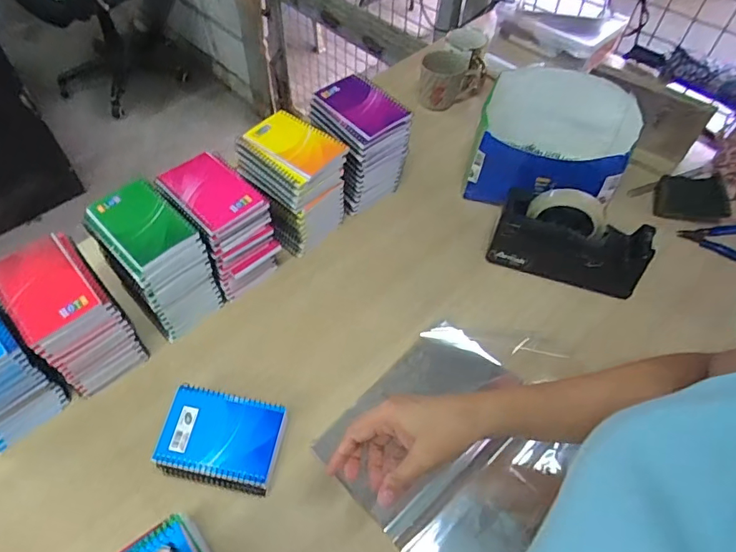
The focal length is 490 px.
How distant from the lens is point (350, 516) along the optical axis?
0.560m

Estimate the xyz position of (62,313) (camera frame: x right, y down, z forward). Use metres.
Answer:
(-0.332, 0.040, 0.505)

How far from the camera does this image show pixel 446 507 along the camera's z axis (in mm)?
562

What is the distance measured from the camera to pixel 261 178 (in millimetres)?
711

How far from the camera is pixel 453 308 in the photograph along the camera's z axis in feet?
2.561

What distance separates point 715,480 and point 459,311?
21.31 inches

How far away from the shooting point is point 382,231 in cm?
83.6

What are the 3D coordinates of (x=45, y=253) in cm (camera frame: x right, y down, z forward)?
(-39.3, -2.8, 56.4)

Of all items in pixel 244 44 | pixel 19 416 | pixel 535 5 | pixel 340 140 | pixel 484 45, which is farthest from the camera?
pixel 244 44

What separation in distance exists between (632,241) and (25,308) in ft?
2.599

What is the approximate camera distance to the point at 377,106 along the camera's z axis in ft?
2.504

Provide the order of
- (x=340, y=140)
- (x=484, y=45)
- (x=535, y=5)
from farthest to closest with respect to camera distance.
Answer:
(x=535, y=5) → (x=484, y=45) → (x=340, y=140)

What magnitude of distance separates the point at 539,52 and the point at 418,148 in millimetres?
471

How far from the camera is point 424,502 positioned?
56.3 cm

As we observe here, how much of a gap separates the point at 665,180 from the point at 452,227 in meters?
0.374

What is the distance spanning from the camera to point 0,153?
77.02 inches

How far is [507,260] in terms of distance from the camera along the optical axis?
78.3 cm

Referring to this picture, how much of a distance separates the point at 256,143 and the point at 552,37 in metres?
0.867

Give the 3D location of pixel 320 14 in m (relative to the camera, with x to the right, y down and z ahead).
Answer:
(-0.197, -1.069, 1.996)

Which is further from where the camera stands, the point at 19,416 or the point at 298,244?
the point at 298,244

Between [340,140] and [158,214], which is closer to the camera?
[158,214]

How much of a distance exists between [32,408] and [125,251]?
233 millimetres

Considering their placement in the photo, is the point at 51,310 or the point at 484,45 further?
the point at 484,45
